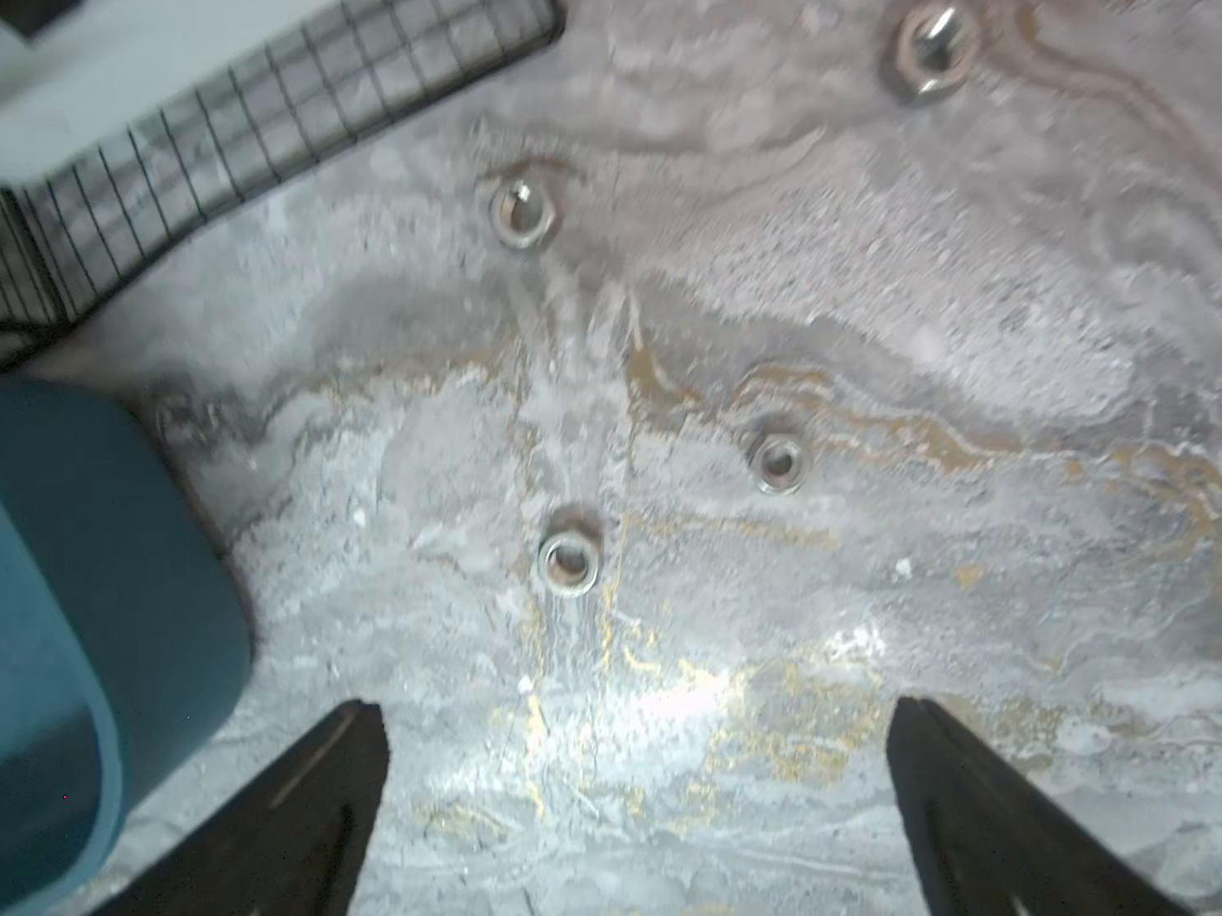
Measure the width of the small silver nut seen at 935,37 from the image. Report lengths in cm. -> 2.6 cm
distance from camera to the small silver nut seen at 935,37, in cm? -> 17.9 cm
